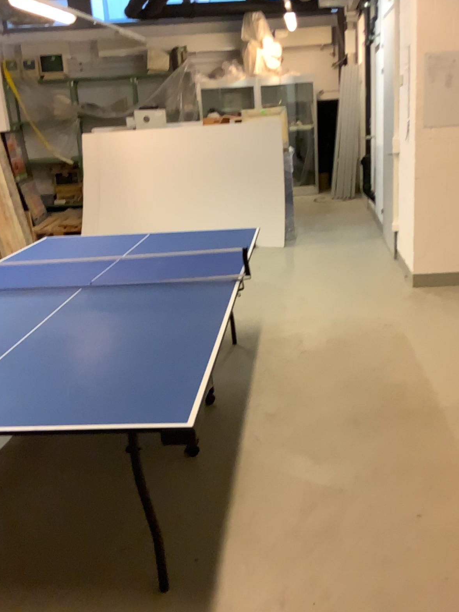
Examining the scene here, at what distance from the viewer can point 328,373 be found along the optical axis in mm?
3600

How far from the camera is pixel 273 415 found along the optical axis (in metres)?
3.18

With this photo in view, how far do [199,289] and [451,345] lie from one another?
1906 mm

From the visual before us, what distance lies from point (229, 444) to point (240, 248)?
0.95 m

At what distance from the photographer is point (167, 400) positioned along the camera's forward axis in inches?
68.2

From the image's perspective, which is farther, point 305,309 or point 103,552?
point 305,309

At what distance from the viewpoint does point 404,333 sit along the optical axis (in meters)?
4.09

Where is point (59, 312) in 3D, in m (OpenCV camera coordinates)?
(-0.71, 0.03, 2.59)

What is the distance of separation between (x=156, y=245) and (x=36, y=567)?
158 cm

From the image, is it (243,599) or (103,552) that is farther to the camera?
(103,552)

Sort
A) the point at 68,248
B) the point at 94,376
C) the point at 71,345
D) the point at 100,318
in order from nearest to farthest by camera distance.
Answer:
the point at 94,376 < the point at 71,345 < the point at 100,318 < the point at 68,248

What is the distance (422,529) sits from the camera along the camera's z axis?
2275mm

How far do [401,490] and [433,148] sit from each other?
3.11 m

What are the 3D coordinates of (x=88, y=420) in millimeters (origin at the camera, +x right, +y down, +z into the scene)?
(-383, 313, 1705)

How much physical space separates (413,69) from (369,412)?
2.91 metres

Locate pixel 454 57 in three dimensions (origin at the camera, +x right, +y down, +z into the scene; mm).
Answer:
(1685, -1857, 4536)

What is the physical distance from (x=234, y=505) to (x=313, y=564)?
0.45 metres

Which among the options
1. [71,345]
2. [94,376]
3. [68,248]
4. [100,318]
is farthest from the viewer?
[68,248]

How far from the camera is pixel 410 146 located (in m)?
4.80

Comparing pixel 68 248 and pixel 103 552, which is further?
pixel 68 248

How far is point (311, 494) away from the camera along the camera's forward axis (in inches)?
99.5

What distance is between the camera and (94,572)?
2.20 metres

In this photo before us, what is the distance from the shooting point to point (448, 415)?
3034 millimetres
